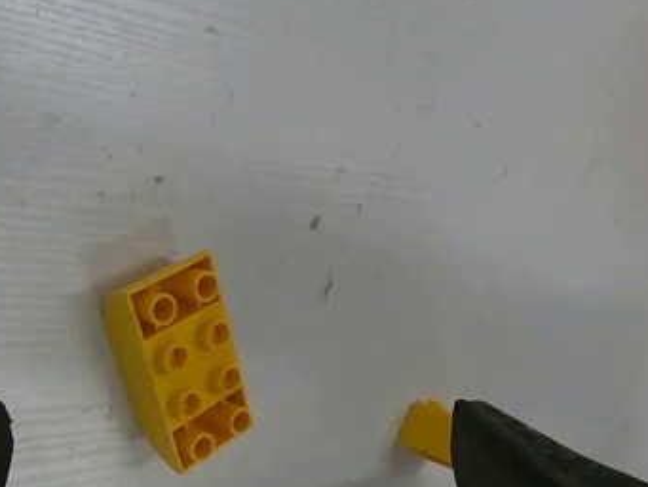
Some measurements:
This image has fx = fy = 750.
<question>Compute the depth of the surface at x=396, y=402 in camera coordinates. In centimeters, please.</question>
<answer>around 32.9 cm</answer>
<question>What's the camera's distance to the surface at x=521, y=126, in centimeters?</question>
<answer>around 37.2 cm</answer>
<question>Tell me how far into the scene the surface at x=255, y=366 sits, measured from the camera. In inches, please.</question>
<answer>around 10.4 in</answer>
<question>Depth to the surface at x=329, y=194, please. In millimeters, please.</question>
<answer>around 281 mm</answer>
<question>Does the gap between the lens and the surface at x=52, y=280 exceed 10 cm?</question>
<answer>yes</answer>
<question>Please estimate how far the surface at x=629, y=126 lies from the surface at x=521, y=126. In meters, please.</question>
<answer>around 0.122 m</answer>
